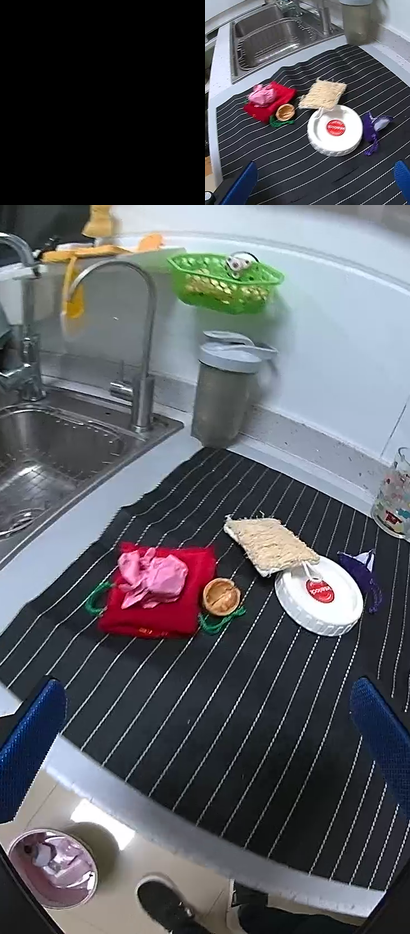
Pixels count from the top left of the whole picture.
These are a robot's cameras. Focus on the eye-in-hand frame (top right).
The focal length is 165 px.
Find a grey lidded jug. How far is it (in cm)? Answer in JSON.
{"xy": [357, 17], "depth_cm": 36.8}
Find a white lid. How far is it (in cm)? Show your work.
Location: (335, 130)
Opposite edges: (308, 138), (362, 124)
Size in pixels = sqrt((362 - 308)**2 + (138 - 124)**2) = 56 px
Real size ~ 9.4 cm
Distance = focal length * real size / size in pixels = 165 * 9.4 / 56 = 27.7 cm
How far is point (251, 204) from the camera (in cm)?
23.5
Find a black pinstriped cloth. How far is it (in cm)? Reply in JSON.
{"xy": [338, 196], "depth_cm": 23.1}
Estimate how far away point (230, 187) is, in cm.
7.4
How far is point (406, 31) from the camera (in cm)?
33.6
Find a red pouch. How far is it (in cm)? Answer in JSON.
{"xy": [271, 105], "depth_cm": 31.9}
